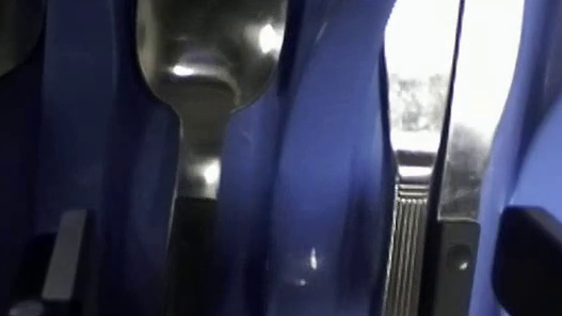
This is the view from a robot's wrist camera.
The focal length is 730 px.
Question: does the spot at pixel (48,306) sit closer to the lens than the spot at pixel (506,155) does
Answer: Yes.

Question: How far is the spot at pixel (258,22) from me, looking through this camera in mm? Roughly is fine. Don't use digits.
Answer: One hundred ninety-one millimetres.

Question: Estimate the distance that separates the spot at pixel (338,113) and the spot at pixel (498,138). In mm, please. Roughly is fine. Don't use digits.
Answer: Forty-nine millimetres.

